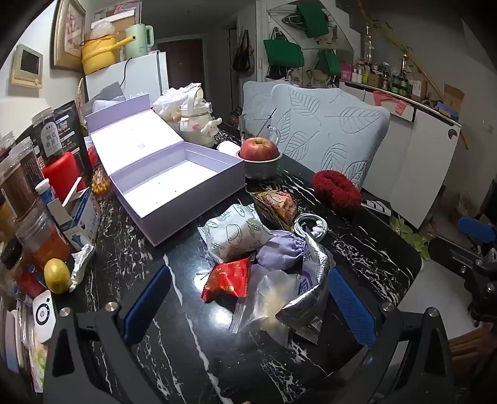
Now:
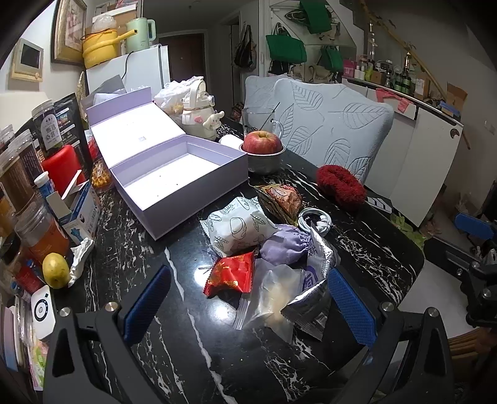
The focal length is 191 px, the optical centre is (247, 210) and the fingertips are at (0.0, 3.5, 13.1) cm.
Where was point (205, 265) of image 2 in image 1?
[202, 271]
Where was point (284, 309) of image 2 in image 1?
[278, 313]
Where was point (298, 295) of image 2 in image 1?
[293, 300]
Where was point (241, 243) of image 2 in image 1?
[238, 249]
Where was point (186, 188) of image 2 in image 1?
[185, 195]
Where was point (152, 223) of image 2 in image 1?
[151, 230]
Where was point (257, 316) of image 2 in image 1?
[253, 320]
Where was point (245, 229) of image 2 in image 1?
[241, 236]
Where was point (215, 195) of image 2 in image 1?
[213, 202]
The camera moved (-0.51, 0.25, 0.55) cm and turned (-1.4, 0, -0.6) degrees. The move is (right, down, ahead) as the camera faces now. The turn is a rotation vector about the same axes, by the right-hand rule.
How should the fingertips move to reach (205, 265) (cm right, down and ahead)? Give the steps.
Same point in image 1: (202, 271)
Lens distortion: small
Corrected for the turn = (202, 271) rotated by (1.4, 0, 0.6) degrees = (202, 265)
Shift in x = 202 − 205 = -3 px, too small to triangulate
Depth by eye ≈ 23.7 cm
Right of the camera ≈ -5.5 cm
Down from the camera ≈ 7.2 cm
From the fingertips = (right, down, depth) − fingertips = (-5.5, 7.2, 23.7) − (0.0, 3.5, 13.1) = (-5.5, 3.7, 10.6) cm
Is that point where the fingertips would close? no
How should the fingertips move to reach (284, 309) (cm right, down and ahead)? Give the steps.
Same point in image 1: (278, 313)
Lens distortion: too large to triangulate
Depth by eye ≈ 15.2 cm
Right of the camera ≈ 3.3 cm
Down from the camera ≈ 8.8 cm
From the fingertips = (right, down, depth) − fingertips = (3.3, 8.8, 15.2) − (0.0, 3.5, 13.1) = (3.3, 5.3, 2.1) cm
Is that point where the fingertips would close? no
